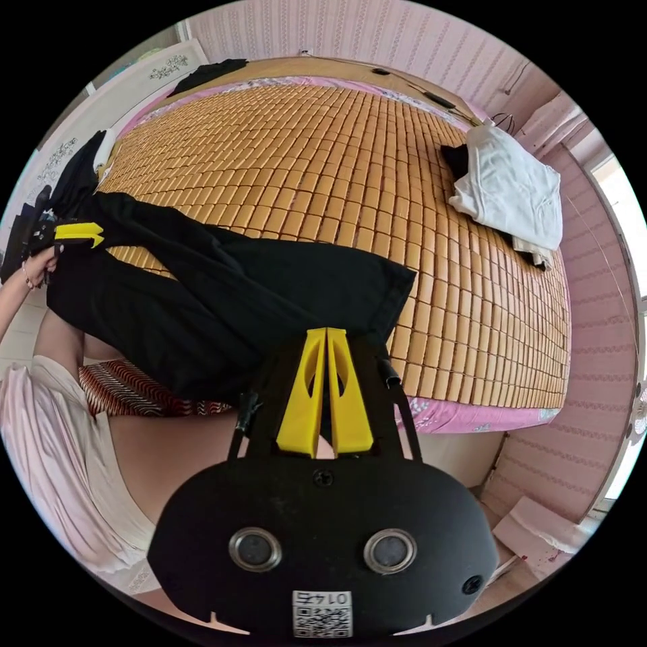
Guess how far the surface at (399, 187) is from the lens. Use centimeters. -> 23.8 cm
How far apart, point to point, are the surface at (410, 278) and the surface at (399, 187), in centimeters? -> 16.2 cm
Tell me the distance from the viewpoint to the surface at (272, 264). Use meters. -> 0.213 m
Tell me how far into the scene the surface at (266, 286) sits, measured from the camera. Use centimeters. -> 21.0 cm
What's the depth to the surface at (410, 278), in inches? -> 8.7 in
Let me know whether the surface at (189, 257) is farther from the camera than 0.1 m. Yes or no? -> Yes
